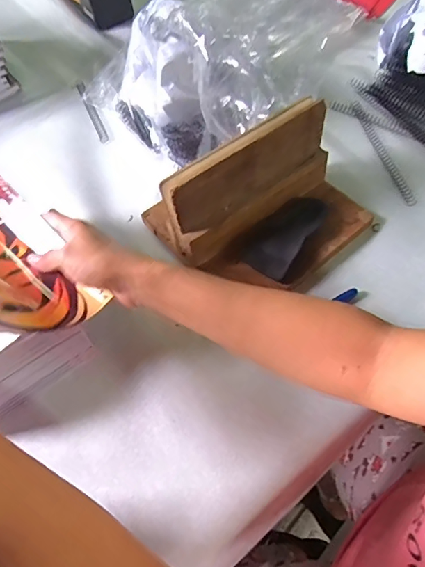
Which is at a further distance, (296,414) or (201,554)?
(296,414)

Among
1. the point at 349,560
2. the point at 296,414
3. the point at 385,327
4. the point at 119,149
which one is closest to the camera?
the point at 385,327

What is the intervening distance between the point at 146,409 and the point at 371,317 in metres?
0.233

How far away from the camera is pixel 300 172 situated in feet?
1.668

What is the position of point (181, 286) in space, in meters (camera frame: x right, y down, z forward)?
(-0.024, 0.002, 0.353)

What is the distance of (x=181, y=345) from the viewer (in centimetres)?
44.7

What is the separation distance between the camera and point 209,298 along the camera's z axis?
351mm

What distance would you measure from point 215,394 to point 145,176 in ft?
1.017

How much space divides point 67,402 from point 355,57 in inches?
26.24

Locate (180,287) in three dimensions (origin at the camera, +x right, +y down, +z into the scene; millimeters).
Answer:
(-25, 3, 354)

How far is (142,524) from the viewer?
37.9cm

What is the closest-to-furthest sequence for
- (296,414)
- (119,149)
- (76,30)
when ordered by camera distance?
(296,414), (119,149), (76,30)

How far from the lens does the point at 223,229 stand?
19.08 inches

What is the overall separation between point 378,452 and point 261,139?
40.8 cm

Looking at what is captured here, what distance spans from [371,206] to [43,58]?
668mm

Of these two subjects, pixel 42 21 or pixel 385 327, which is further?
pixel 42 21

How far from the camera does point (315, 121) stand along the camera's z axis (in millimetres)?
478

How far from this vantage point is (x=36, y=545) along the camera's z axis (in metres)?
0.251

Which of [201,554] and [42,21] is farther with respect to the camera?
[42,21]

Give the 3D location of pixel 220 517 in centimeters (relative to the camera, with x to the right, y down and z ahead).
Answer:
(0.8, 20.2, 37.9)

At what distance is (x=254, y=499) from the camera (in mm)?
386

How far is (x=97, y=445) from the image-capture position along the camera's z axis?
419mm

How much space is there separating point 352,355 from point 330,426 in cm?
10.9
